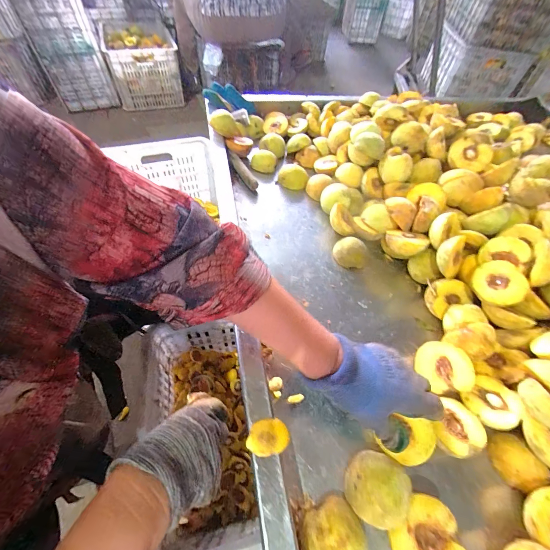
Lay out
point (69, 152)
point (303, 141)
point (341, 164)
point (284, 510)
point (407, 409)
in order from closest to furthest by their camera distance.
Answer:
point (69, 152)
point (284, 510)
point (407, 409)
point (341, 164)
point (303, 141)

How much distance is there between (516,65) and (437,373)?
1.712 meters

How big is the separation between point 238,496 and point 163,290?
494 millimetres

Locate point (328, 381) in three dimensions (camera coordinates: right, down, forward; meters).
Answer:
(0.050, 0.099, 0.250)

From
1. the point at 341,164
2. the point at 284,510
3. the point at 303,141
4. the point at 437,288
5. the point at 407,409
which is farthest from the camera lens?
the point at 303,141

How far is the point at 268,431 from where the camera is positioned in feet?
0.801

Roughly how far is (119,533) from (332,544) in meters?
0.172

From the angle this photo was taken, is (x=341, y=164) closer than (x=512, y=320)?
No

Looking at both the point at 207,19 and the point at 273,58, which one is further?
the point at 273,58

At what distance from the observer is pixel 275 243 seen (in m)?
0.470

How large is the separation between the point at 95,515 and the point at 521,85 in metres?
2.085

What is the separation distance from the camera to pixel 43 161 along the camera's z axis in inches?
6.15

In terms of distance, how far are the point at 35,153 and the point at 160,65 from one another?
1.636 meters

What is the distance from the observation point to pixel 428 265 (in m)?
0.416

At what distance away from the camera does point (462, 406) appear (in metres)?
0.314

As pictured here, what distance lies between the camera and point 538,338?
33.7 centimetres

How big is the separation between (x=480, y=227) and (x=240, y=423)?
0.564 metres

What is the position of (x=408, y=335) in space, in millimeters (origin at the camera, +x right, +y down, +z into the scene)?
(193, 87, 386)

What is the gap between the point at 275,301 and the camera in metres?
0.251

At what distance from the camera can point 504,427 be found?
299 mm

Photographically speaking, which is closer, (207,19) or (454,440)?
(454,440)

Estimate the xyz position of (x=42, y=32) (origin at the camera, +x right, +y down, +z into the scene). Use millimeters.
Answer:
(-1054, -1099, 1213)

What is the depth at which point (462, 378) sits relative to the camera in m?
0.321
